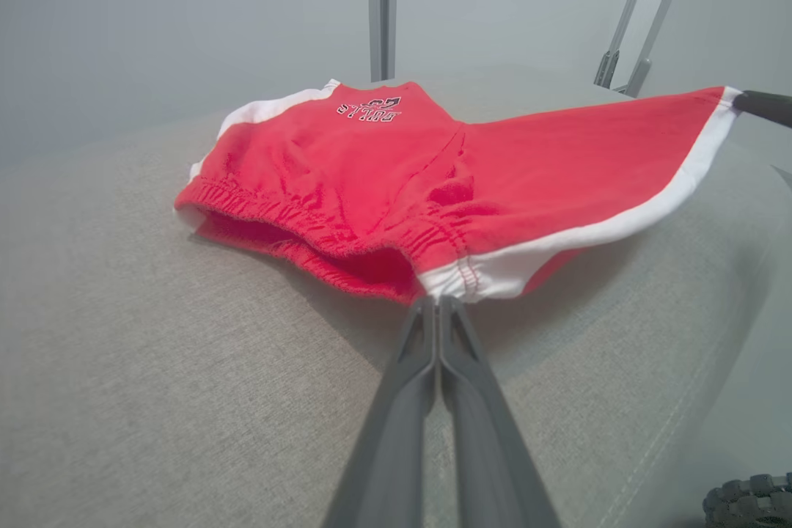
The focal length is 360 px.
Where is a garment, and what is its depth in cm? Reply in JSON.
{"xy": [384, 182], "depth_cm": 24.3}
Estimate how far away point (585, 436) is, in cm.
16.9
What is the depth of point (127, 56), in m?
0.468
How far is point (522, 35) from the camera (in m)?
0.933
